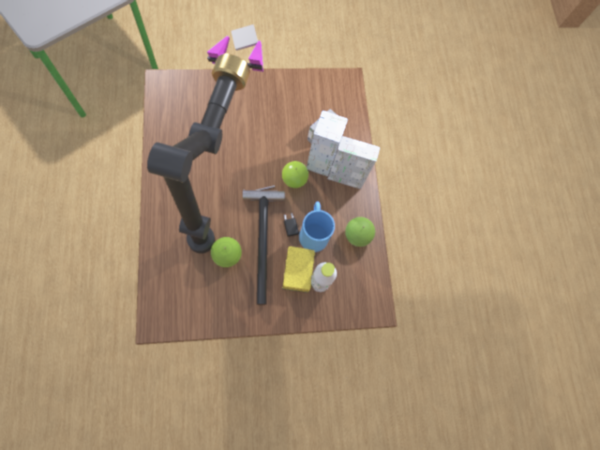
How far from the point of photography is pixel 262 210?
1197 mm

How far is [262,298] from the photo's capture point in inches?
44.28

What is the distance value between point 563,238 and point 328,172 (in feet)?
4.423

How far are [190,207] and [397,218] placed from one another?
1.252 m

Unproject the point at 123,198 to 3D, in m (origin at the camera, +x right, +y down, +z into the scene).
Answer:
(-0.736, -0.111, 1.911)

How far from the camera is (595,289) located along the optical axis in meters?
1.960

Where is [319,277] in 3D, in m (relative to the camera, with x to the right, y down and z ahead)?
(0.045, 0.121, 1.063)

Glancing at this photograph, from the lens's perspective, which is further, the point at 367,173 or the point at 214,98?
the point at 367,173

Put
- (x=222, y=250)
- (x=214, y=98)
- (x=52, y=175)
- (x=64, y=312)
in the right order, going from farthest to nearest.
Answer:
(x=52, y=175) → (x=64, y=312) → (x=222, y=250) → (x=214, y=98)

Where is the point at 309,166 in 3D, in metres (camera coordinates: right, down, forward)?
(0.027, -0.160, 1.249)

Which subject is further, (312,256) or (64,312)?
(64,312)

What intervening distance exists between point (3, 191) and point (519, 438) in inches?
89.10

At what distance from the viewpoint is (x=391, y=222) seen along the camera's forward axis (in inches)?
77.84

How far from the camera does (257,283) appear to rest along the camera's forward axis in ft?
3.747

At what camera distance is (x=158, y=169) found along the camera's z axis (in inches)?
29.10

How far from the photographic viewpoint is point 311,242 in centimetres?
112.3

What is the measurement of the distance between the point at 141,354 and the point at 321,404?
2.304ft

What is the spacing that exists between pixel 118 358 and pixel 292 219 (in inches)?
38.50

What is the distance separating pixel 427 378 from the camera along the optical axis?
178.7cm

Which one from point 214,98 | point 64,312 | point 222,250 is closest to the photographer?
point 214,98

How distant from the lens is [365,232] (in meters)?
1.154

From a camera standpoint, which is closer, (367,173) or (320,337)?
(367,173)

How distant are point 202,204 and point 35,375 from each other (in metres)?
1.036
